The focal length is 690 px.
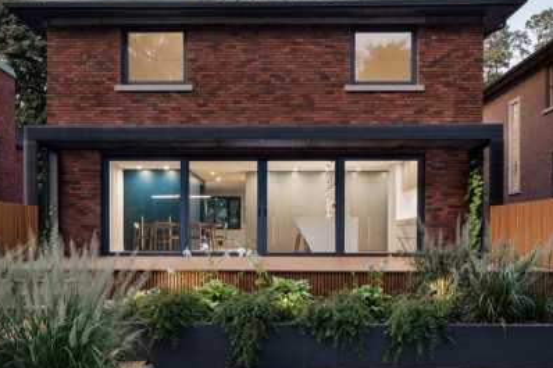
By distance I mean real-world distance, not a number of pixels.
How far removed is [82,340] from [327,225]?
9.08 metres

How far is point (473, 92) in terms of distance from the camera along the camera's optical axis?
40.9 feet

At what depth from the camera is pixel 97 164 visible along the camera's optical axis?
12953mm

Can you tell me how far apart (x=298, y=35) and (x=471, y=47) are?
3.17 meters

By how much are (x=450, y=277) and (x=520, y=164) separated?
14469 mm

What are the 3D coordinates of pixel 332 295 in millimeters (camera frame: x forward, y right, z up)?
(7744, 628, -1239)

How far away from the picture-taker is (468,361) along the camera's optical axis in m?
7.44

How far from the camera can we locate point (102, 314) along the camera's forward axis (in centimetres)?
473

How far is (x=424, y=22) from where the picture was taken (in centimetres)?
1232

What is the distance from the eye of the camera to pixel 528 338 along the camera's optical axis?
24.5 ft

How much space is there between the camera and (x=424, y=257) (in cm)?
835

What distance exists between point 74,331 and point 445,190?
31.5 ft

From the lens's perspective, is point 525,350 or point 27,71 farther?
point 27,71

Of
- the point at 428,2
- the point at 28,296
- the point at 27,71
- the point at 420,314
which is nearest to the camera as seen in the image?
the point at 28,296

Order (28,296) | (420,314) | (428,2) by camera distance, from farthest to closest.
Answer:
(428,2), (420,314), (28,296)

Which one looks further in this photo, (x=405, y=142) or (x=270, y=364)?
(x=405, y=142)

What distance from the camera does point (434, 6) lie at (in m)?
12.0

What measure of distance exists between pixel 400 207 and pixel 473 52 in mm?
3176

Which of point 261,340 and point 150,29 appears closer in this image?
point 261,340

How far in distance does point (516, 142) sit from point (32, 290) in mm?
19556

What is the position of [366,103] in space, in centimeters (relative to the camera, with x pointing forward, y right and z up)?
(1247, 163, 147)

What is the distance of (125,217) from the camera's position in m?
13.2

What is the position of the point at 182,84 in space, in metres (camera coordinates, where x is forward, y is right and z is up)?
(12.49, -1.72, 1.84)
